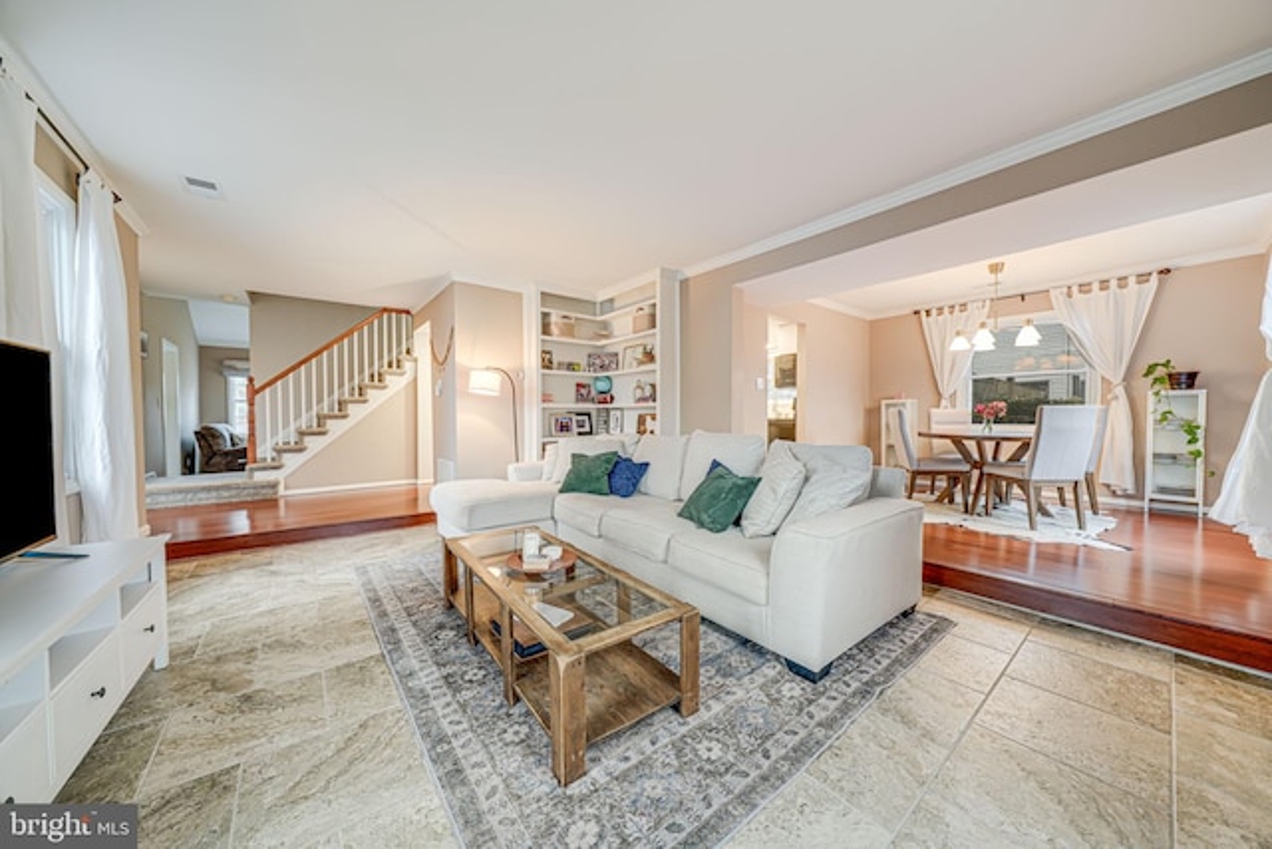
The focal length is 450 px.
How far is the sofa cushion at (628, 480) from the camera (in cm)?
334.8
